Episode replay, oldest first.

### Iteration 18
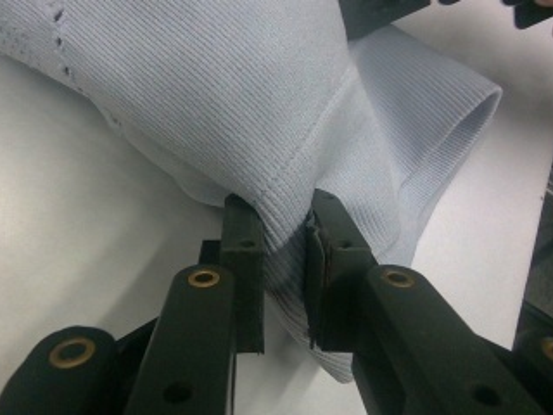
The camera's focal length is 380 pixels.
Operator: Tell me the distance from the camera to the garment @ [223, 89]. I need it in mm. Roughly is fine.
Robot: 88
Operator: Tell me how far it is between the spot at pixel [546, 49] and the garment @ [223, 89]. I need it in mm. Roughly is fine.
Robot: 257
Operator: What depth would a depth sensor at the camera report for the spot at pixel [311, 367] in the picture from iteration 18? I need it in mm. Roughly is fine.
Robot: 131
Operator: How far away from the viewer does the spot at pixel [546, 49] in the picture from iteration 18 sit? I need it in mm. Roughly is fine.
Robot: 253

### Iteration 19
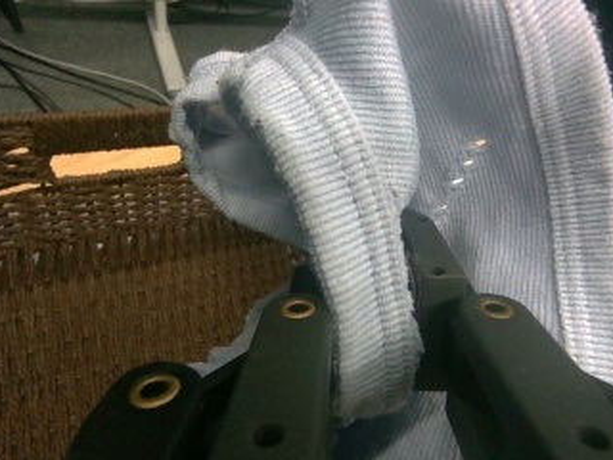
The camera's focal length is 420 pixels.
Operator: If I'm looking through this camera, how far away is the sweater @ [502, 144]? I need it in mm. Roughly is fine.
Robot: 94
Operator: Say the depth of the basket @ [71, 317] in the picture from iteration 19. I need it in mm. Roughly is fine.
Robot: 294
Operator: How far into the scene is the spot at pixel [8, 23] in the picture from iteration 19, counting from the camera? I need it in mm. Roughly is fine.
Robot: 1462
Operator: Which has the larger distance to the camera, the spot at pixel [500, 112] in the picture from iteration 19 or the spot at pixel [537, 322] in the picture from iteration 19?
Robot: spot at pixel [500, 112] in the picture from iteration 19
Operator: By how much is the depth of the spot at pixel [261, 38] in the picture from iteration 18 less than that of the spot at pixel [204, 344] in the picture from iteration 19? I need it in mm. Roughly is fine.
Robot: 214
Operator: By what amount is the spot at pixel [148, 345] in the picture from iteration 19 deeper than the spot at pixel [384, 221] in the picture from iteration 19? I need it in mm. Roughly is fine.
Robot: 213
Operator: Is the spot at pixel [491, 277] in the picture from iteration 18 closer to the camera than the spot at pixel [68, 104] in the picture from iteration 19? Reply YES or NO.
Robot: YES
